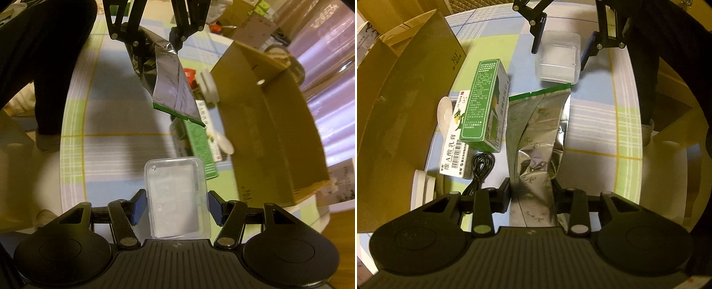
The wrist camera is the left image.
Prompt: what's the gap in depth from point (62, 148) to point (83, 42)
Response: 0.068m.

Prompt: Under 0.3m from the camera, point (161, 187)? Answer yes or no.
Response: Yes.

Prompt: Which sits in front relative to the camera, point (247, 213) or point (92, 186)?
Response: Point (247, 213).

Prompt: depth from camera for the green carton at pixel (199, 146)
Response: 0.222m.

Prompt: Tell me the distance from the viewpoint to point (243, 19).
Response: 0.822m.

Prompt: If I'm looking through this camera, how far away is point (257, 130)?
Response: 0.237m.

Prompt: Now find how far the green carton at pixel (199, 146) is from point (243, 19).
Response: 1.214m.

